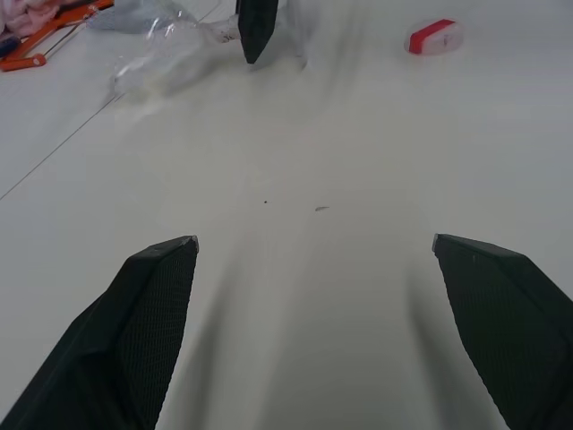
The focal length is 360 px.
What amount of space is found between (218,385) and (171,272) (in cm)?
6.2

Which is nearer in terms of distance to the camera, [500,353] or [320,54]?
[500,353]

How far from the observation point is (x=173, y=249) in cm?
8.7

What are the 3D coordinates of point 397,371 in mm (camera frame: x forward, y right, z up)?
(116, 36, -51)

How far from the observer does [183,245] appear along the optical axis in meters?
0.10

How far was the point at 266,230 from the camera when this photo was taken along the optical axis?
17.0 centimetres

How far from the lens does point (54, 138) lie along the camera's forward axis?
11.45 inches

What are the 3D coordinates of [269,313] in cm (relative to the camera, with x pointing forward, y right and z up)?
(14.0, -0.7, -3.8)

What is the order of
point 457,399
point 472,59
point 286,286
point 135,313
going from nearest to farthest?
point 135,313, point 457,399, point 286,286, point 472,59

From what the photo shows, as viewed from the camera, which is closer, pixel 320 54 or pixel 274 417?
pixel 274 417

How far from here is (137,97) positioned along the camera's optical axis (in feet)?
1.02

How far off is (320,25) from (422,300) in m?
0.29

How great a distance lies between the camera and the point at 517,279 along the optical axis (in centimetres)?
6.9

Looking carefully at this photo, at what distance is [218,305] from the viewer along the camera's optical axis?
0.15 metres

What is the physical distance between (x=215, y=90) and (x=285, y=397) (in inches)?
9.46

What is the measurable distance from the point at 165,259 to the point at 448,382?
0.09 m

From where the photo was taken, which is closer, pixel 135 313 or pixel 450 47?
pixel 135 313

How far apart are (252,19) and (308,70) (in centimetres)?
5.5

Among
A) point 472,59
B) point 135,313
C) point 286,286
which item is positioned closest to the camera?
point 135,313

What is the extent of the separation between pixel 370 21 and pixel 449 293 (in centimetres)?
29.6

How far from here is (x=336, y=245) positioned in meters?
0.15

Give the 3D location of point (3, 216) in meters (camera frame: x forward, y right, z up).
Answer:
(0.226, -0.184, 0.000)

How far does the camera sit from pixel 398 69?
0.25 meters
